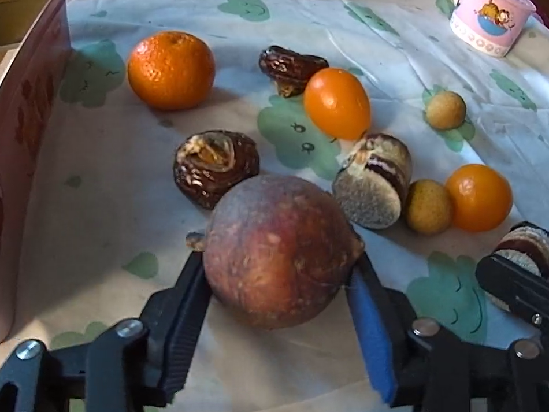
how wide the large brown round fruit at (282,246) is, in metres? Roughly 0.043 metres.
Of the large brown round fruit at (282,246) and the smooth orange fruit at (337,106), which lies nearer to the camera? The large brown round fruit.
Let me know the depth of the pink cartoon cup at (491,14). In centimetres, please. Roughly 32.1 centimetres.
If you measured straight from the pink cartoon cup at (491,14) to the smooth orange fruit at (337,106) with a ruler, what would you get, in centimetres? Roughly 29.8 centimetres.
